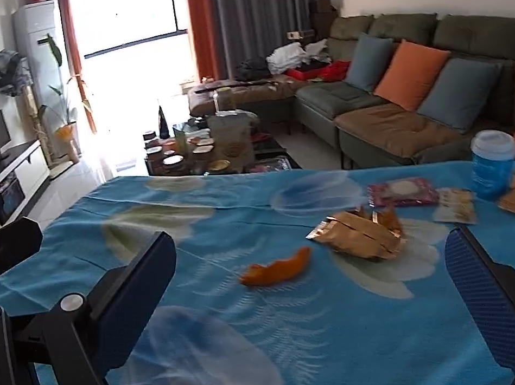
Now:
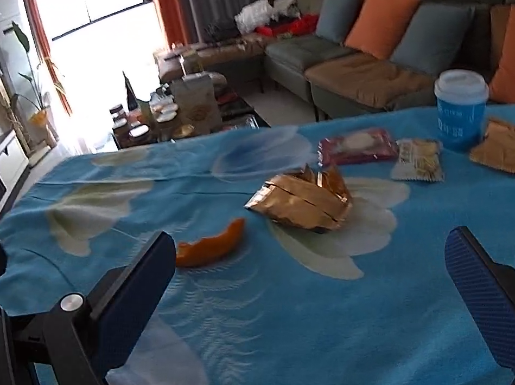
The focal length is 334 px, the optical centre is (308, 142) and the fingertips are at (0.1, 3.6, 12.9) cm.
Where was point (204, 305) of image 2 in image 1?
[275, 318]
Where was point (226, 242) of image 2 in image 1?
[295, 266]
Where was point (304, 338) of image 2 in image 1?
[366, 344]
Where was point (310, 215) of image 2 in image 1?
[368, 246]
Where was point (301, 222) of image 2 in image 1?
[360, 252]
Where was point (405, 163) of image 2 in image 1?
[445, 208]
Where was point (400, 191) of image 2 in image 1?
[440, 231]
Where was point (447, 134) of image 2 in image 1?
[480, 185]
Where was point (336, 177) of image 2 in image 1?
[390, 217]
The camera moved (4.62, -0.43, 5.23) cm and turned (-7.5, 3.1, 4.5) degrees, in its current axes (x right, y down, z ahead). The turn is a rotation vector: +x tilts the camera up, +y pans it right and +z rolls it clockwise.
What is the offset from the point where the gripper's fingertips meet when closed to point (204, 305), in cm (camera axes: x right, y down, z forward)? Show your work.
Match in image 1: (275, 318)
Lens distortion: too large to triangulate
Estimated depth ≈ 21.9 cm
Right of the camera ≈ -7.8 cm
Down from the camera ≈ 12.2 cm
Offset = (right, down, depth) - fingertips = (-7.8, 12.2, 21.9) - (0.1, 3.6, 12.9) = (-7.9, 8.6, 9.0) cm
Between the fingers? no
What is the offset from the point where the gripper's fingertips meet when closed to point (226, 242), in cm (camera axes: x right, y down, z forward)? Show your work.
Match in image 1: (295, 266)
Lens distortion: too large to triangulate
Estimated depth ≈ 26.2 cm
Right of the camera ≈ -6.9 cm
Down from the camera ≈ 8.3 cm
Offset = (right, down, depth) - fingertips = (-6.9, 8.3, 26.2) - (0.1, 3.6, 12.9) = (-7.0, 4.7, 13.3) cm
Between the fingers? no
